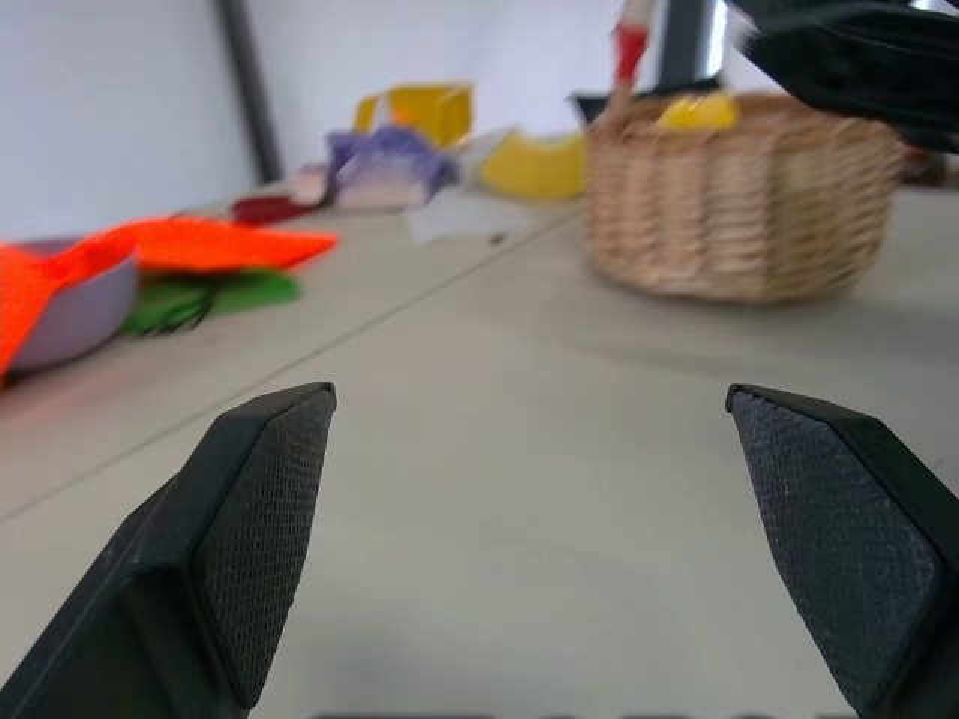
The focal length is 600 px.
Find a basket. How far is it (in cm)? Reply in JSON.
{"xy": [767, 208], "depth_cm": 32.2}
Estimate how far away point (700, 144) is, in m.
0.322
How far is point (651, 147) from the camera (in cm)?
33.6
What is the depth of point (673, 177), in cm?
33.6
